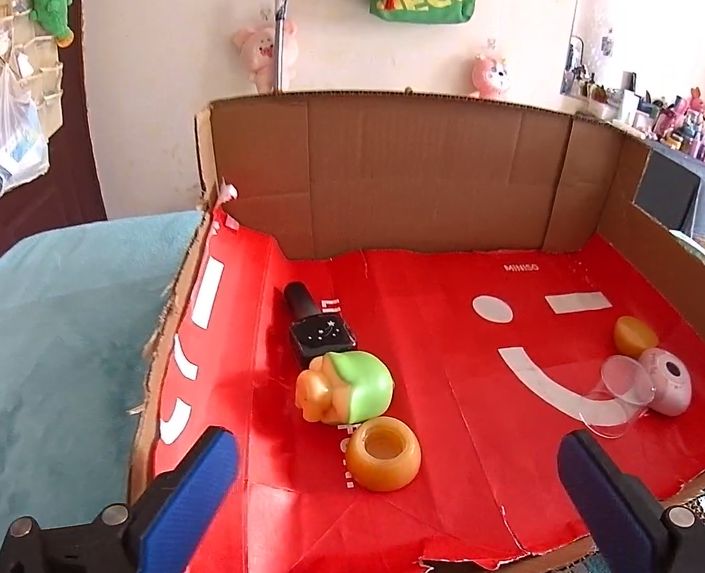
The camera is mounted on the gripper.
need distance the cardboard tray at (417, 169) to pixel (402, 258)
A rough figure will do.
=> I get 7 cm.
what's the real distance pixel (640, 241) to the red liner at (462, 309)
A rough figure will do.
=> I'd say 18 cm.
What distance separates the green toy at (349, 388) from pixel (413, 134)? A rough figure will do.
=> The distance is about 19 cm.
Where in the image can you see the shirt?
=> This photo doesn't show any shirt.
